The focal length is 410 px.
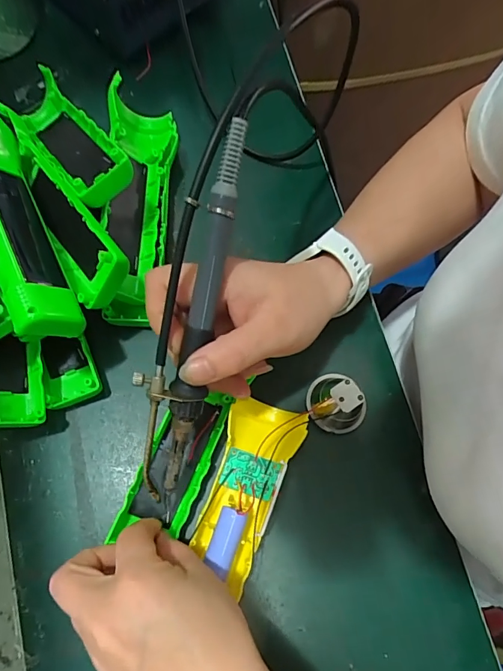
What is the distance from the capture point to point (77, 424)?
29.0cm

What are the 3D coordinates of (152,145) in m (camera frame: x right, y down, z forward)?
(-0.080, -0.144, 0.362)

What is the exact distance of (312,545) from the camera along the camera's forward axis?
0.878 ft

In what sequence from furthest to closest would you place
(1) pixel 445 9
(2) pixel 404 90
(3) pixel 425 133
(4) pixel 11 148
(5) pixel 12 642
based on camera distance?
(2) pixel 404 90
(1) pixel 445 9
(3) pixel 425 133
(4) pixel 11 148
(5) pixel 12 642

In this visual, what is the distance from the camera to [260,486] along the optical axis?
257mm

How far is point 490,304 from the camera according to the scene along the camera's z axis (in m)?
0.234

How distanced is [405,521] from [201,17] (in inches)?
18.29

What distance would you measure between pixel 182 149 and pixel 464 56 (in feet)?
1.925

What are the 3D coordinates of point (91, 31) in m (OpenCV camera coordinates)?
(-0.143, -0.257, 0.418)

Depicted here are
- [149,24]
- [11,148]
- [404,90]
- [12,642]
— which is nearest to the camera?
[12,642]

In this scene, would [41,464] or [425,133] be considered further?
[425,133]

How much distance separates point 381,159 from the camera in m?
0.840

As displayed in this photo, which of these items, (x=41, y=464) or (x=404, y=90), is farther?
(x=404, y=90)

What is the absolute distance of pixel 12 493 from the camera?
0.879ft

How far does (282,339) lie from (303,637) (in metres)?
0.195

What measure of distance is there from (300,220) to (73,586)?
0.309m

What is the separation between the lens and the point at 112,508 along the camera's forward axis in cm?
26.7

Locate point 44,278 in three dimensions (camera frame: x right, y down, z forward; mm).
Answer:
(-127, -31, 259)

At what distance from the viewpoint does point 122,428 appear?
0.950ft

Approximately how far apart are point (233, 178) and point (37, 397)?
185mm

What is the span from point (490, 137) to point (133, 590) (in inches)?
13.60

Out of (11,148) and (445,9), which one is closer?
(11,148)

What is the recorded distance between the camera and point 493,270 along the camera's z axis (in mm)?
236
